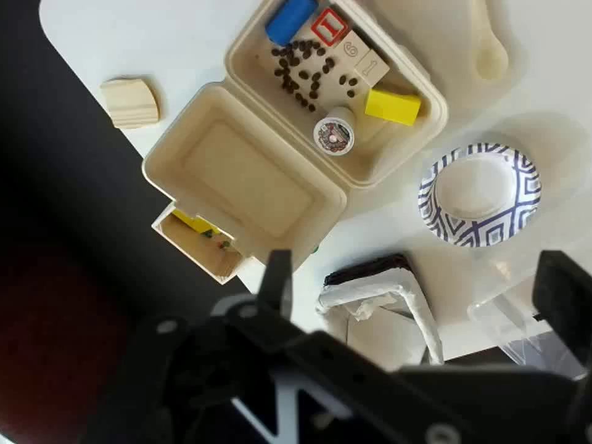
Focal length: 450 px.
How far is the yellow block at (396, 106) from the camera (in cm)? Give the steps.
Actual size ≈ 6.2 cm
Opposite edges: (367, 99), (417, 112)
Size in the image = √((417 − 367)² + (112 − 99)²) = 52 px
Distance from the camera = focal length × actual size / size in the image = 450 × 6.2 / 52 = 53.7 cm
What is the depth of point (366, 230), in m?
0.67
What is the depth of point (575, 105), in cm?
54.3
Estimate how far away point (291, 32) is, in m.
0.51
